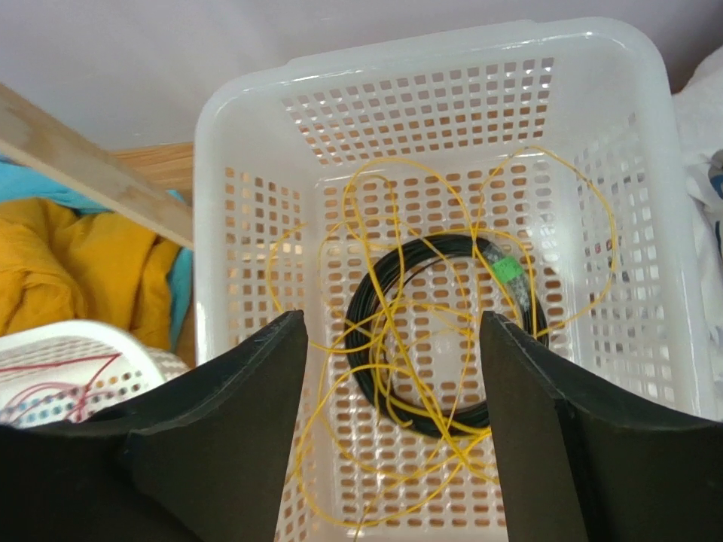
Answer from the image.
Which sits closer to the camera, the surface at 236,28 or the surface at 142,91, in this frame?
The surface at 236,28
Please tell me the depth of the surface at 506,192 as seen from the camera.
34.8 cm
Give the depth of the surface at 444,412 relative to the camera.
33.8 cm
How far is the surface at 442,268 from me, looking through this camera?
35.4 cm
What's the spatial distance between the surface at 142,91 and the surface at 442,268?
29.3 cm
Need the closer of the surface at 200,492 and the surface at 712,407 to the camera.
The surface at 200,492
